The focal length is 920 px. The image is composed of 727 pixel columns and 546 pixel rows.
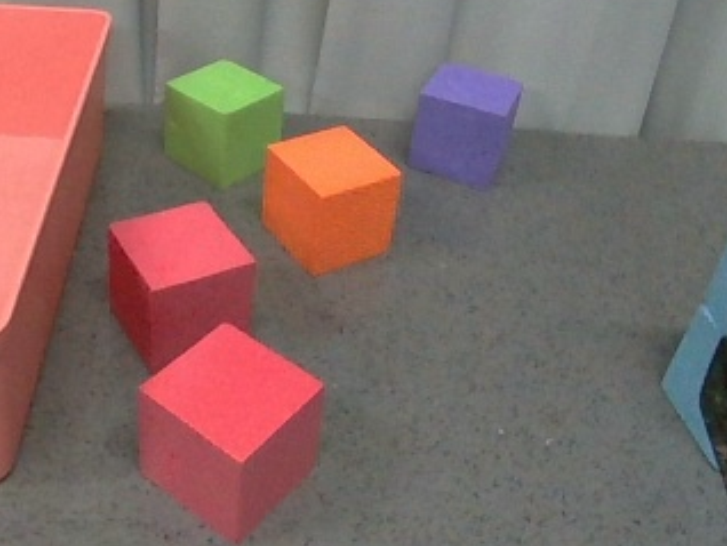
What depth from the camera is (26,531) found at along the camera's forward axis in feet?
1.281

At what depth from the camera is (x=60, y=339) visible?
486 millimetres

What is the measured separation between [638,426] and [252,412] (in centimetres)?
22.1

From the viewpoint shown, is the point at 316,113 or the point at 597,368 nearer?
the point at 597,368

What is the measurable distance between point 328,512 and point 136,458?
0.094 metres

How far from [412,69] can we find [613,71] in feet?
0.505

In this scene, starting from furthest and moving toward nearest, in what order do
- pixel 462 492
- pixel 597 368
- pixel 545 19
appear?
pixel 545 19 > pixel 597 368 > pixel 462 492

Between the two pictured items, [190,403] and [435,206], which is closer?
[190,403]

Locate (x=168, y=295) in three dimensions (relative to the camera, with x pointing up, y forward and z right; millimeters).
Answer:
(-11, 445, -96)

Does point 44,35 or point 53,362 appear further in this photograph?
point 44,35

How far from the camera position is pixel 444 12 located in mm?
677

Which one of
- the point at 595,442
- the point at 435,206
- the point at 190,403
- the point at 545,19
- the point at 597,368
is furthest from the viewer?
the point at 545,19

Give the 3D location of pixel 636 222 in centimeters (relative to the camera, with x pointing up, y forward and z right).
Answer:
(3.6, 66.8, 18.8)

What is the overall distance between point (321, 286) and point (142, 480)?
17.9 cm

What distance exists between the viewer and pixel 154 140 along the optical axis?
2.204 feet

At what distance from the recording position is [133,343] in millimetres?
488

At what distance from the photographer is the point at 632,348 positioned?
554mm

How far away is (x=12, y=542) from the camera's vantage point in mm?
385

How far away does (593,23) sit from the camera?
2.270 feet

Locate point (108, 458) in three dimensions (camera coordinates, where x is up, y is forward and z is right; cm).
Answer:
(-8.8, 42.9, -12.1)

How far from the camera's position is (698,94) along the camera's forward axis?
0.757 meters

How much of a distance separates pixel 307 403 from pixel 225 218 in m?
0.230

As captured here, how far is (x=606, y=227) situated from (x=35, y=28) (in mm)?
417
